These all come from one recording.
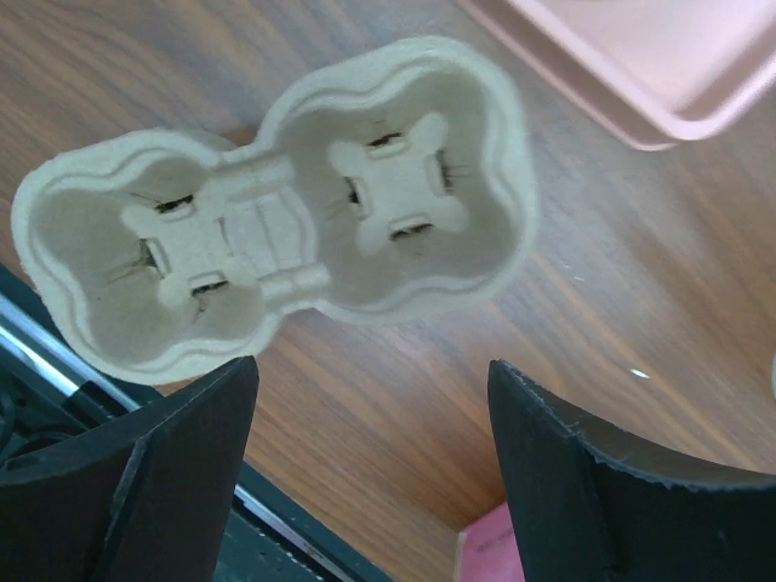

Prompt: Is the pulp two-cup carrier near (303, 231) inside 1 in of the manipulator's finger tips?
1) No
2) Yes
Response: 1

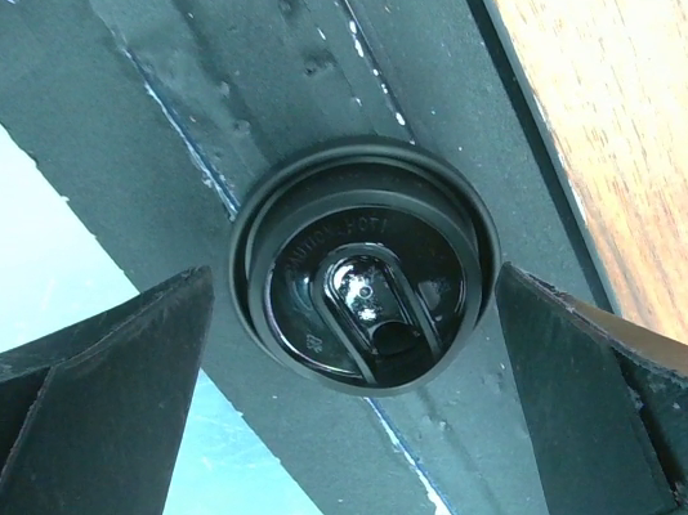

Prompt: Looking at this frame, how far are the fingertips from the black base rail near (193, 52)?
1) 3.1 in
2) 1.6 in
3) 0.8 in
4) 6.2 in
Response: 1

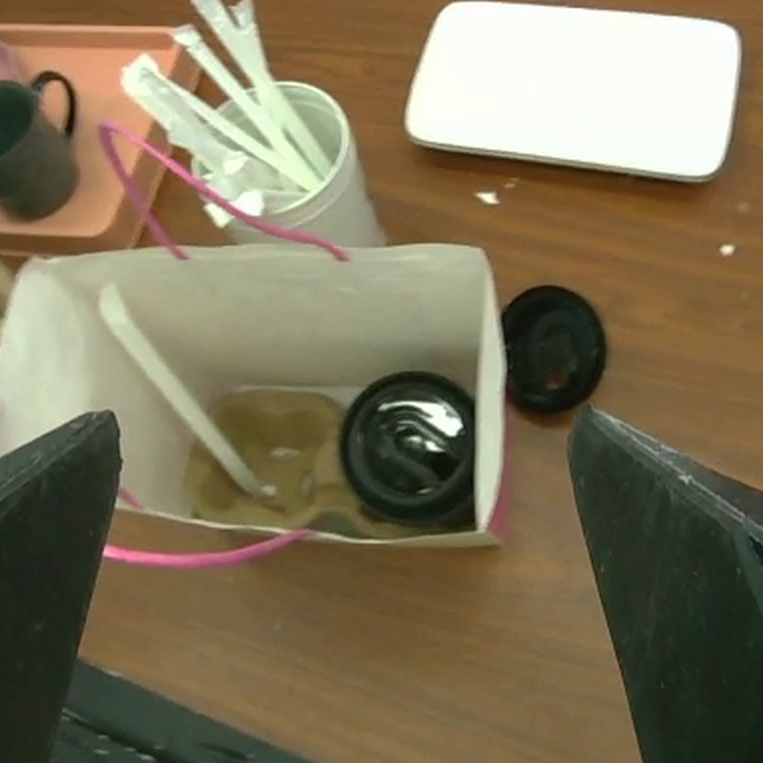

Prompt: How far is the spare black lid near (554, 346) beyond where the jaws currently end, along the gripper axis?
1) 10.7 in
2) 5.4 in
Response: 1

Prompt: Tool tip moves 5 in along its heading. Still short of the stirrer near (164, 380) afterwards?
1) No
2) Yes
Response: 2

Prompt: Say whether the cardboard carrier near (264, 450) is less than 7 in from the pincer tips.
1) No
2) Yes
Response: 1

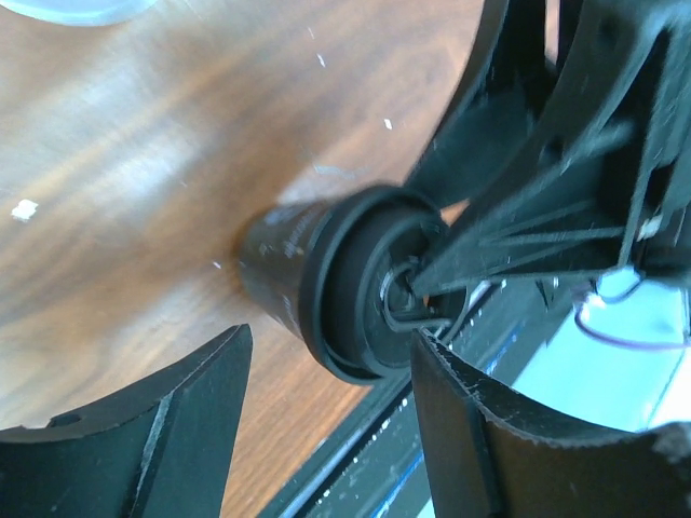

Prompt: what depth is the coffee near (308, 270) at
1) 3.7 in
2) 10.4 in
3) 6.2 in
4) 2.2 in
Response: 3

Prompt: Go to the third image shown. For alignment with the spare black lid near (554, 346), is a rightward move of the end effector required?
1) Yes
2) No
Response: 1

